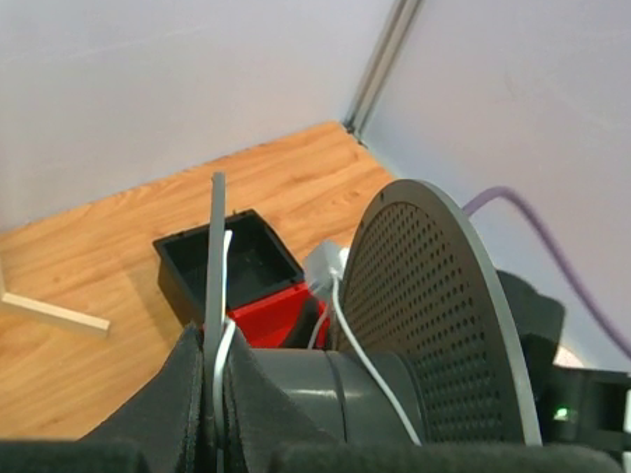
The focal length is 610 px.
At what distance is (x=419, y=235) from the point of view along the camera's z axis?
18.1cm

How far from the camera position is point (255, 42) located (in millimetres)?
795

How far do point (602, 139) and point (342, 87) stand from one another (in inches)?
15.20

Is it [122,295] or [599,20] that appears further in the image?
[599,20]

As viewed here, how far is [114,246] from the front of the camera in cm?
75.6

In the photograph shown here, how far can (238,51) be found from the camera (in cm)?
78.4

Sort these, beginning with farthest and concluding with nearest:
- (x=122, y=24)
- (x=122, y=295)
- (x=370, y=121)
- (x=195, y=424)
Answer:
(x=370, y=121)
(x=122, y=295)
(x=122, y=24)
(x=195, y=424)

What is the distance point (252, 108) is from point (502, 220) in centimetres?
40.8

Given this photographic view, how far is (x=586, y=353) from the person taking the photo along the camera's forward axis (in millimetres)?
933

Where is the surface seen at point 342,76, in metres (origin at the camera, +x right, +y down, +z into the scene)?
(0.038, -0.254, 0.985)

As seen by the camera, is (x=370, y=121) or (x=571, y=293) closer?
(x=571, y=293)

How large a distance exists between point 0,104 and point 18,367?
0.932 feet

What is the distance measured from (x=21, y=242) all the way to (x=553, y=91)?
708 millimetres

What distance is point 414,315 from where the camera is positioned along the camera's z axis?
181 millimetres

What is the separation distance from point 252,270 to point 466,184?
384mm

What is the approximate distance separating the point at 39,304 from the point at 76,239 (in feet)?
0.402

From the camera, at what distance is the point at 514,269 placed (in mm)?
968

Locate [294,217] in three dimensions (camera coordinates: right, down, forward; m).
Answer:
(-0.034, -0.027, 0.886)

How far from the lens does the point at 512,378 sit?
0.441 ft

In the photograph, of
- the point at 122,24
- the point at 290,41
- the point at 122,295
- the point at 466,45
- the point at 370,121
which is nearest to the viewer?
the point at 122,24

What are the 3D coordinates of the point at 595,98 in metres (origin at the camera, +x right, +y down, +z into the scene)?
(0.336, -0.168, 0.803)

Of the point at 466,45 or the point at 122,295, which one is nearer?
the point at 122,295

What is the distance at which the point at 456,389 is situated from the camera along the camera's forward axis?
156 millimetres
